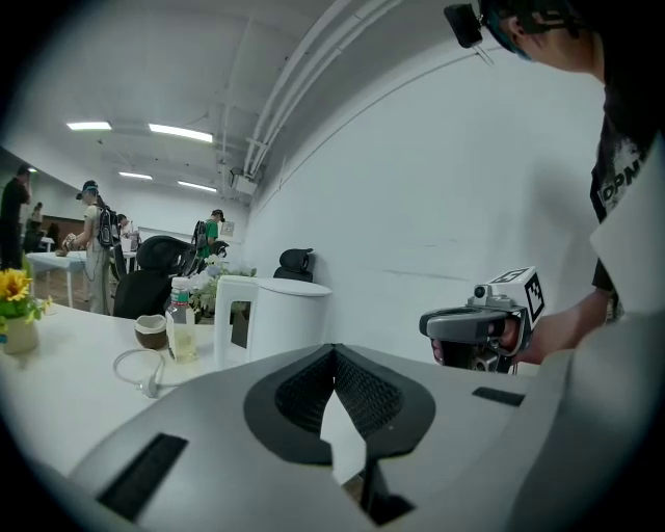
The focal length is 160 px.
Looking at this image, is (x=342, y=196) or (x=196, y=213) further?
(x=196, y=213)

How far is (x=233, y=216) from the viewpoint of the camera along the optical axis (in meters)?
5.297

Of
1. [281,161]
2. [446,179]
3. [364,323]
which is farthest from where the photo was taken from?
[281,161]

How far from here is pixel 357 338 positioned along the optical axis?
670 millimetres

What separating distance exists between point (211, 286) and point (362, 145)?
3.409 feet

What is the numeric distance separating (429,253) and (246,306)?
25.12 inches

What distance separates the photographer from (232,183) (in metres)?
3.624

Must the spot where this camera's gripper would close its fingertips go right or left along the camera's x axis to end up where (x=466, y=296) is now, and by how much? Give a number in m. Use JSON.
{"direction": "right", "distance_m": 0.371}

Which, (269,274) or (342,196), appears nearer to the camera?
(342,196)

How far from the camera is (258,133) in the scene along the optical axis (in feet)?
5.705

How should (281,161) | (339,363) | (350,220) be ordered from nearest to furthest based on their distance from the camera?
1. (339,363)
2. (350,220)
3. (281,161)

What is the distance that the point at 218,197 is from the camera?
15.134 ft

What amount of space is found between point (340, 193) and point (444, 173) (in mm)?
612

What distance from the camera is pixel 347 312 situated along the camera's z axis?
2.445 feet

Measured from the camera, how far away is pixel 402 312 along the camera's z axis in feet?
1.715

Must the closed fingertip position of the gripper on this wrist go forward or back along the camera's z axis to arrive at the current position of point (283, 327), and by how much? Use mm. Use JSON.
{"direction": "forward", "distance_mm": 102}

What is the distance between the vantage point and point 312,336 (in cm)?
23.1

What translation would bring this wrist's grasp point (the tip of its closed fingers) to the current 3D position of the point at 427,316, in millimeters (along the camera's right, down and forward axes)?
(109, 8, 62)

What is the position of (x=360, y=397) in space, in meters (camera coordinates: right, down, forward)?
(0.015, 0.074, 0.072)

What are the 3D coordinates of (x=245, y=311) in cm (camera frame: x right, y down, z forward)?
(-29.4, 15.0, 47.9)

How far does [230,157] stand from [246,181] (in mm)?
780

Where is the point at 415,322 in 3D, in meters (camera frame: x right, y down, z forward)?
(0.277, 0.189, 0.478)

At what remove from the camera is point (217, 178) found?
3.962 m

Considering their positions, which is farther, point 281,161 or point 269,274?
point 281,161

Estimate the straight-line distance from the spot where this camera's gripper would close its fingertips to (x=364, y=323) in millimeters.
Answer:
593

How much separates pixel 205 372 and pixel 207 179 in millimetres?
6098

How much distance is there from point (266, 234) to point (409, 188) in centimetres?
237.4
